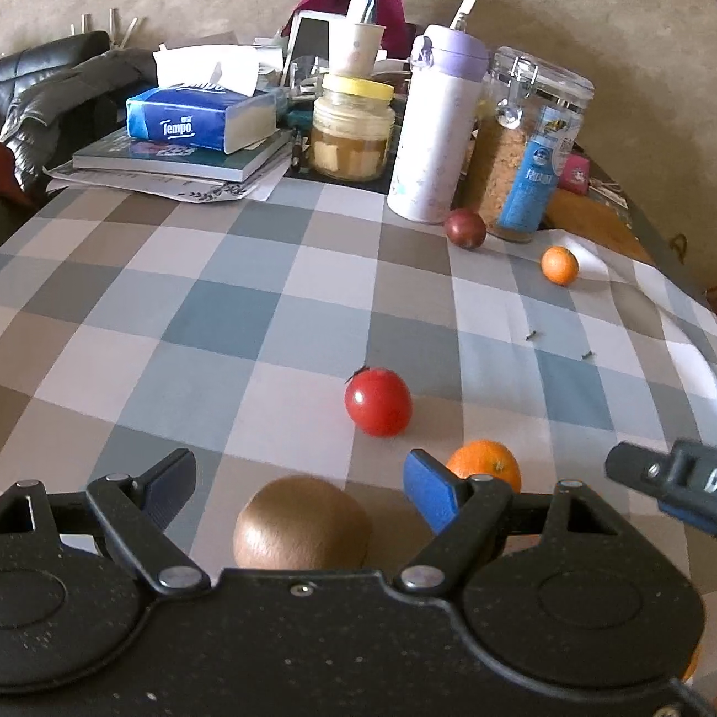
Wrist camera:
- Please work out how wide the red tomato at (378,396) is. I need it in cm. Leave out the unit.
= 3.5
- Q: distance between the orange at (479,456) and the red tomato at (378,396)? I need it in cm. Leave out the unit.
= 6.0
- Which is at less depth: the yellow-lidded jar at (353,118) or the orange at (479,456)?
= orange
